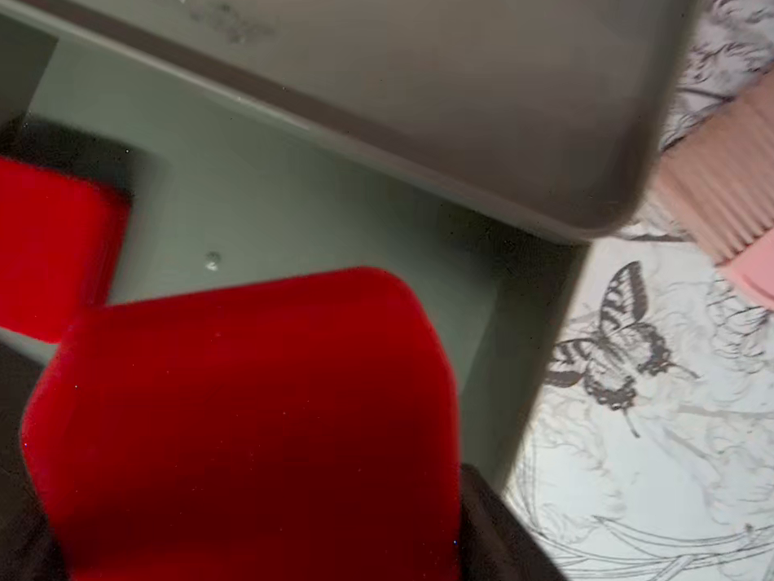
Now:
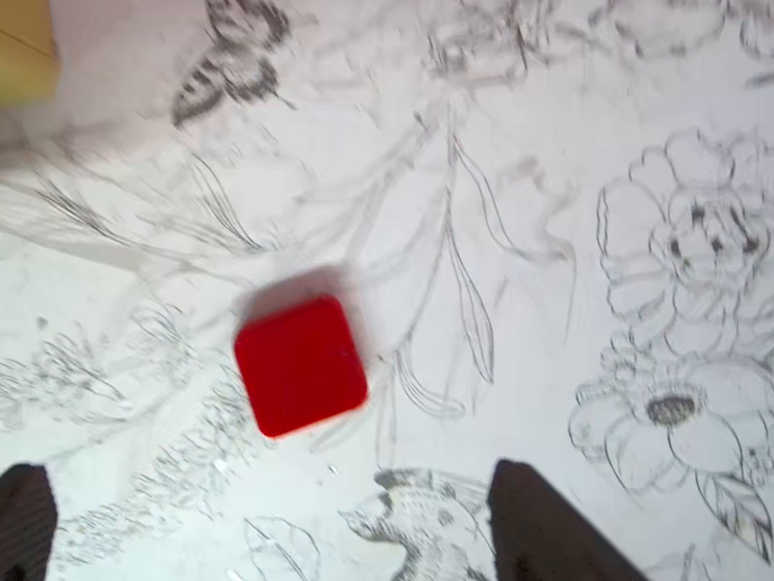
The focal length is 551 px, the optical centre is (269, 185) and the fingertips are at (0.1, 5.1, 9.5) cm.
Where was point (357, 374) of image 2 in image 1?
out of view
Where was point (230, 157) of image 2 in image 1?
[556, 437]
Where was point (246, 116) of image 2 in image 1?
[589, 413]
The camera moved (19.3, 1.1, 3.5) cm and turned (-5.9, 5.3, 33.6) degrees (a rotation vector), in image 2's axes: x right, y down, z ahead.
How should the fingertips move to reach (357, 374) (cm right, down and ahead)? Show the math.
In image 1: out of view, so can't triangulate
Estimated depth ≈ 26.8 cm
Right of the camera ≈ 4.3 cm
Down from the camera ≈ 8.6 cm
Offset = (right, down, depth) - fingertips = (4.3, 8.6, 26.8) - (0.1, 5.1, 9.5) = (4.2, 3.5, 17.3) cm
Between the fingers? no
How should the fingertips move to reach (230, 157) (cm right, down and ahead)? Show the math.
In image 1: (556, 437)
Lens distortion: small
With the camera's turn undone = (556, 437) rotated by (5.9, -5.3, -33.6) degrees = (558, 194)
Parallax in x = 558 - 230 = 328 px
Pixels from centre = 558 - 269 = 289 px
Depth = (focal length × move right - pixels from centre × move ahead) / parallax = (551 × 19.3 - 289 × 3.5) / 328 = (10634.3 - 1011.5) / 328 = 9622.8 / 328 = 29.3 cm
Right of the camera = (x - centre x) × depth / focal length = (230 - 269) × 29.3 / 551 = -2.1 cm
Down from the camera = (y - centre y) × depth / focal length = (157 - 185) × 29.3 / 551 = -1.5 cm
Offset = (right, down, depth) - fingertips = (-2.1, -1.5, 29.3) - (0.1, 5.1, 9.5) = (-2.2, -6.6, 19.8) cm
Between the fingers? no
